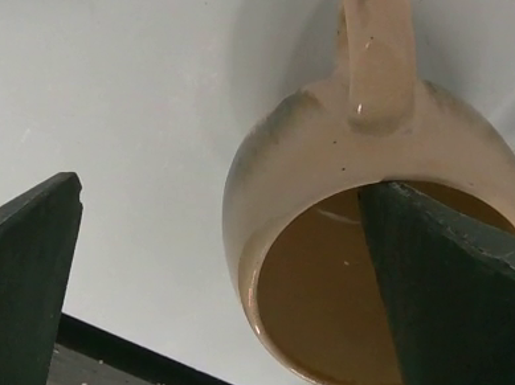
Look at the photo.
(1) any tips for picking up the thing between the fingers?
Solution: Grip it gently by the rim or handle and keep it upright, since it may be breakable or have something in it.
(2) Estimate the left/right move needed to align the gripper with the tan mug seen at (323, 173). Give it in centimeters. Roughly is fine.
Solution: right by 3
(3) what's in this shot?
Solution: A wrist-camera view of a tan mug on a pale surface, with two dark gripper fingers at the sides, one of them reaching over the mug's opening.
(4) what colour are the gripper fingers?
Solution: They're very dark, close to black with a greenish tint.
